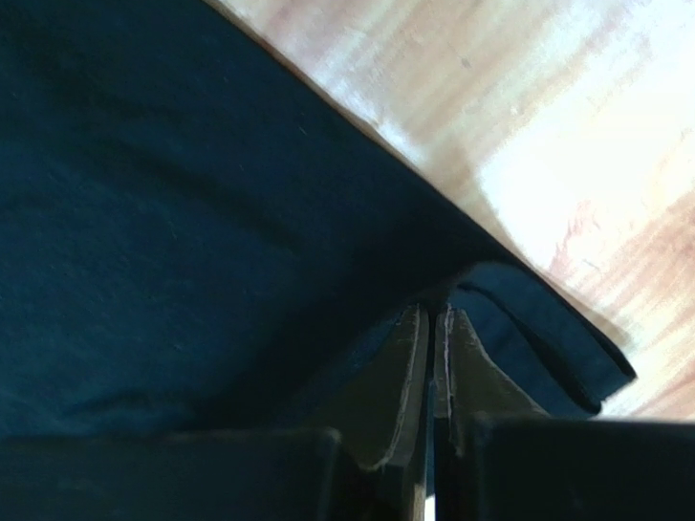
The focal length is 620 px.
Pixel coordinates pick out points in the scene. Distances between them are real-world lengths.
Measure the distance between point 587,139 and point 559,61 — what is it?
0.024 metres

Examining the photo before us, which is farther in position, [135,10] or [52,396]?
[52,396]

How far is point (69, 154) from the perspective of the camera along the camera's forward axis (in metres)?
0.189

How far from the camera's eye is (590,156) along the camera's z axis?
0.165 m

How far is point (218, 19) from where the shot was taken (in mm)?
159

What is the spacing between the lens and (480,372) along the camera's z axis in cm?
9.8

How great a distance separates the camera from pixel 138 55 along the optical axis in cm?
16.8

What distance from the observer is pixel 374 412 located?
0.276 ft

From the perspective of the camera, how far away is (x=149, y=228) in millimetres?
200

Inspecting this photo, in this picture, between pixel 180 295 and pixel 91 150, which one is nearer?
pixel 91 150

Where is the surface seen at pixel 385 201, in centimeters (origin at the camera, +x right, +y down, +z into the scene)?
(1.2, -1.8, 18.3)

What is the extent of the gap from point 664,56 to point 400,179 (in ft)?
0.254

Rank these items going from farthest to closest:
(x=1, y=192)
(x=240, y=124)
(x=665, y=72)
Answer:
(x=1, y=192), (x=240, y=124), (x=665, y=72)

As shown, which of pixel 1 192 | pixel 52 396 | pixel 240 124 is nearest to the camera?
pixel 240 124

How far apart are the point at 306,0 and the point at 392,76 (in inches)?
1.10

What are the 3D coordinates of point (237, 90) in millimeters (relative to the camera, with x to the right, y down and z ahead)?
(-29, -46, 169)

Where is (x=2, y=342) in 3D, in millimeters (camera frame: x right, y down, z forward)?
(-118, 28, 230)

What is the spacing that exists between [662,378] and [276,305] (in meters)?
0.140

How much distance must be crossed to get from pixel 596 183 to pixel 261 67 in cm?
9.8

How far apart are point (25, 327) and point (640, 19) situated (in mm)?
214

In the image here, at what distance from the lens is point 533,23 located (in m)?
0.146

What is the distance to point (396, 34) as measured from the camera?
15.4 centimetres

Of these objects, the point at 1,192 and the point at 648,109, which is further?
the point at 1,192
